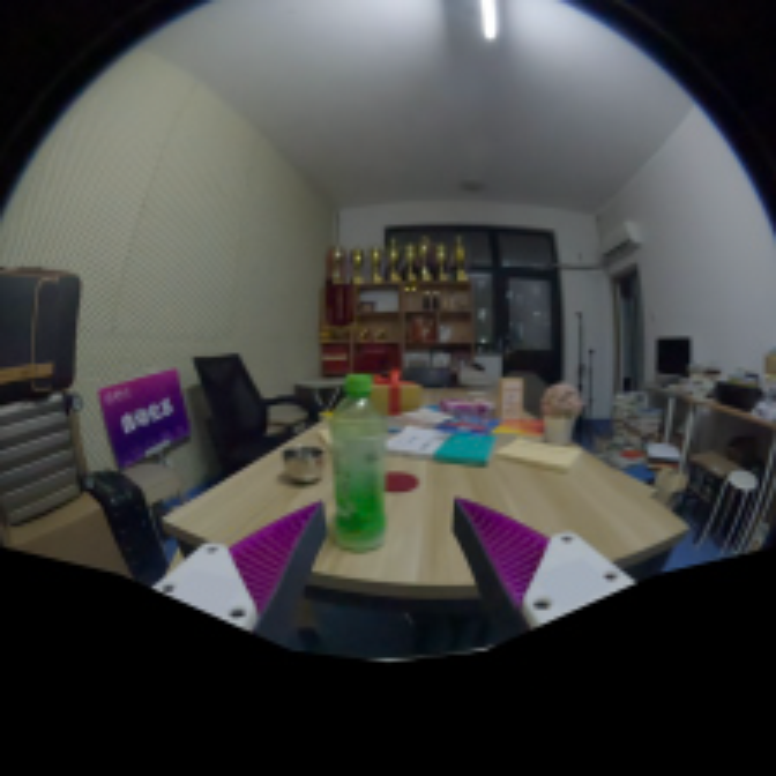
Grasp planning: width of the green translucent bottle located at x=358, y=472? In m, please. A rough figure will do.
about 0.05 meters

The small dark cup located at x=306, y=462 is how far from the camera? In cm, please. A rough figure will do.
about 52 centimeters

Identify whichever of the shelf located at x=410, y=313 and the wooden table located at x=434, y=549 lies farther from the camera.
the shelf

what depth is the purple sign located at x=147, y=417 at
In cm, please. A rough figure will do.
about 120 centimeters

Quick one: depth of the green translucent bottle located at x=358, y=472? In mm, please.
about 324 millimeters

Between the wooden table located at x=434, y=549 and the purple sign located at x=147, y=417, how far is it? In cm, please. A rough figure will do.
about 160 centimeters

